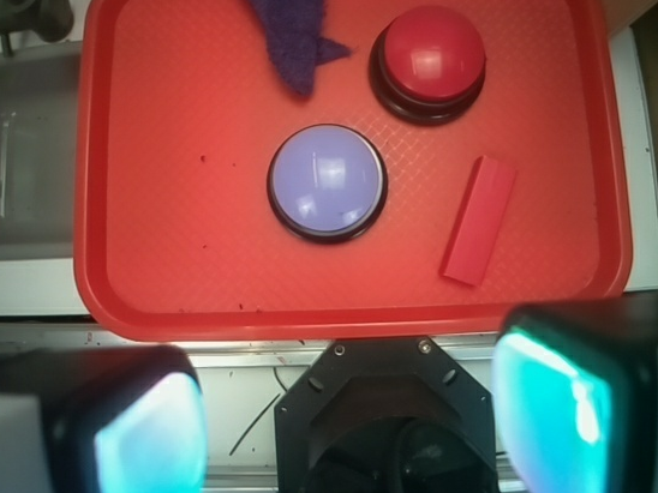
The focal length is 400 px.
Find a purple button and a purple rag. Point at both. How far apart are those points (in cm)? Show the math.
Purple button: at (329, 181), depth ≈ 27.3 cm
Purple rag: at (288, 17), depth ≈ 28.9 cm
Gap in the image plane ≈ 12.9 cm
Depth gap = 28.9 − 27.3 = 1.6 cm
Distance = √(gap in the image plane² + depth gap²) = √(12.9² + 1.6²) = 13.0 cm
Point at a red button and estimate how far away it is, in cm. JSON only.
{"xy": [434, 53], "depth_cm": 26.6}
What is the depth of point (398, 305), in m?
0.29
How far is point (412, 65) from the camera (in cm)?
26.8
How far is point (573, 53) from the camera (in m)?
0.30
